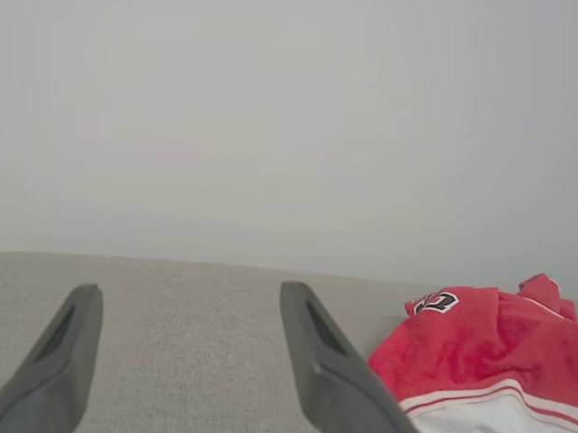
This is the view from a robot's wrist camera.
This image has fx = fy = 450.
> Camera-to-point (370, 149) range, in m?
Approx. 0.660m
> Does point (27, 280) or point (20, 324) sit farther from the camera?
Point (27, 280)
> How far back from the lens is point (79, 370), in m?
Approx. 0.074m
> how much deeper in the frame is point (539, 258) than point (364, 305)
[m]
Approx. 0.361m
> What distance separates point (566, 275) from the camera, in m?
Approx. 0.840m
